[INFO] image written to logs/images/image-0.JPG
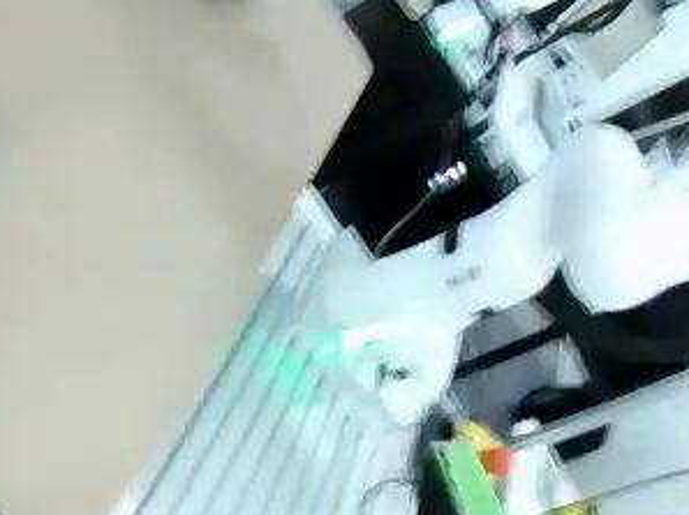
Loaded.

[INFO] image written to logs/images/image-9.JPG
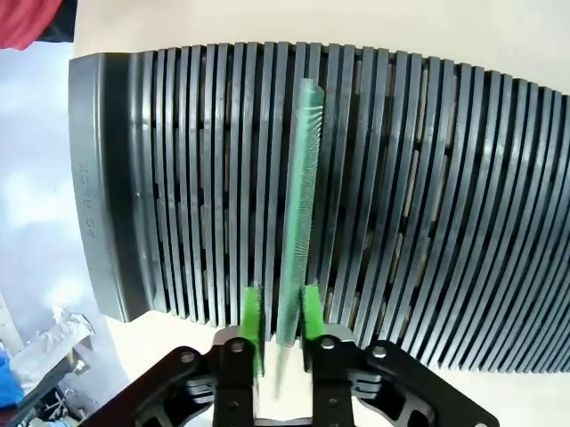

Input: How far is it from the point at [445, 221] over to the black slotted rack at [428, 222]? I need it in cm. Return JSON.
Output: {"estimate_cm": 0.9}
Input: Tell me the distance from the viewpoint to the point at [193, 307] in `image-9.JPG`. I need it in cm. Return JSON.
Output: {"estimate_cm": 19.8}
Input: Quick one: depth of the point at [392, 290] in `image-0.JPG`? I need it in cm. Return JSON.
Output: {"estimate_cm": 97.5}
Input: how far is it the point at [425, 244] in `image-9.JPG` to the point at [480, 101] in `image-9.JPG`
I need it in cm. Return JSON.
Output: {"estimate_cm": 7.6}
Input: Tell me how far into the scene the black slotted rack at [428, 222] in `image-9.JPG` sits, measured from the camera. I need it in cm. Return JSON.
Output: {"estimate_cm": 14.6}
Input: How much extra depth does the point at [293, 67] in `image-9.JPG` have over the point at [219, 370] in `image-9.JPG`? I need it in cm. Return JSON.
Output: {"estimate_cm": 5.2}
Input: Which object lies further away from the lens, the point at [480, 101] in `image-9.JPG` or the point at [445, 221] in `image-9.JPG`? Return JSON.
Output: {"estimate": "point at [445, 221] in `image-9.JPG`"}
